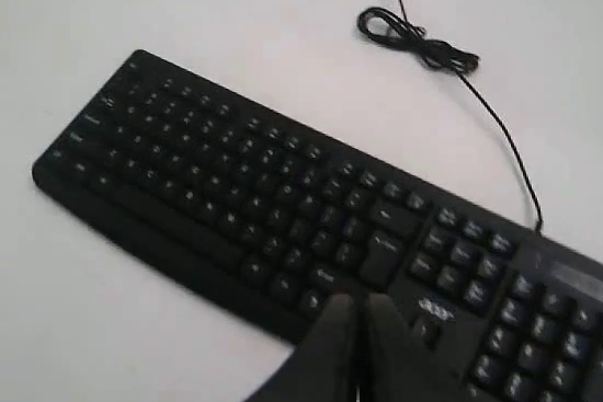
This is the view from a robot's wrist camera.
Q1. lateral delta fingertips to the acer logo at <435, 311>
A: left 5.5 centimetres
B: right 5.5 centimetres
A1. B

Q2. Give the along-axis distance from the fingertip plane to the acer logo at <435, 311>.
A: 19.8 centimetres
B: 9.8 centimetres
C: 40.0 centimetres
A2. A

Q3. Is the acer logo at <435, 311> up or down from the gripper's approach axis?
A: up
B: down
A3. B

